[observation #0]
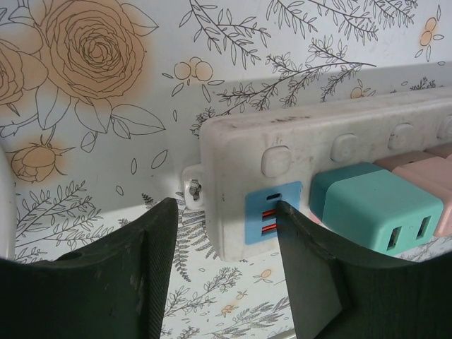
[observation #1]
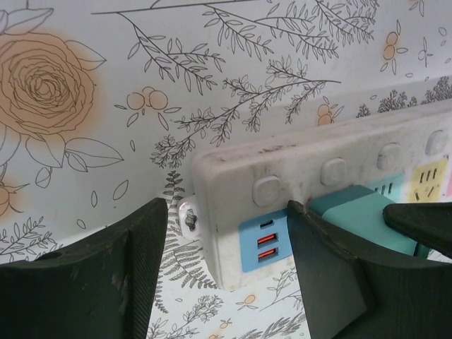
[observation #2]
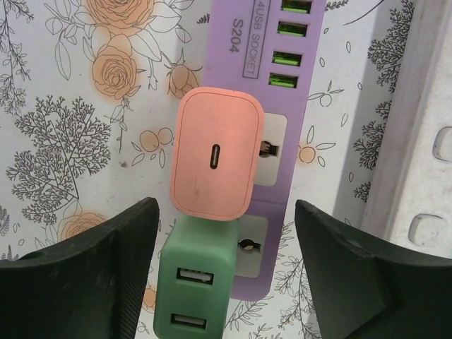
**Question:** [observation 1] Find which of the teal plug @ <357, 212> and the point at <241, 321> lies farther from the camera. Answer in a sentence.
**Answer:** The point at <241, 321> is further.

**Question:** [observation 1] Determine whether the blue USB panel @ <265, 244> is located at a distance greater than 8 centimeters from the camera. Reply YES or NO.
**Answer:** YES

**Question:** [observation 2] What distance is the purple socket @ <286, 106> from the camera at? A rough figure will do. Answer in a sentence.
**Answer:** It's about 12 centimeters away.

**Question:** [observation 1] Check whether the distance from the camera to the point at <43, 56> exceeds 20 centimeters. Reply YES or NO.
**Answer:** NO

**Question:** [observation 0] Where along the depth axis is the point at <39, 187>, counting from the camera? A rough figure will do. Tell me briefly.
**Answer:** Looks like 13 centimeters.

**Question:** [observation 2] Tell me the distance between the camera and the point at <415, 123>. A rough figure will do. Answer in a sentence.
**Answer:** I'd estimate 12 centimeters.

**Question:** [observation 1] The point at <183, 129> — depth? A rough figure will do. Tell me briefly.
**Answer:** Looks like 14 centimeters.

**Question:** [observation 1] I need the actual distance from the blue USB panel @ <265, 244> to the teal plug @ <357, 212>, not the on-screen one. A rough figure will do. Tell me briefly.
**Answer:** Around 5 centimeters, point to point.

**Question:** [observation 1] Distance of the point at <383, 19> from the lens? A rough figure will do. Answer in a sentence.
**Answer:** That's 17 centimeters.

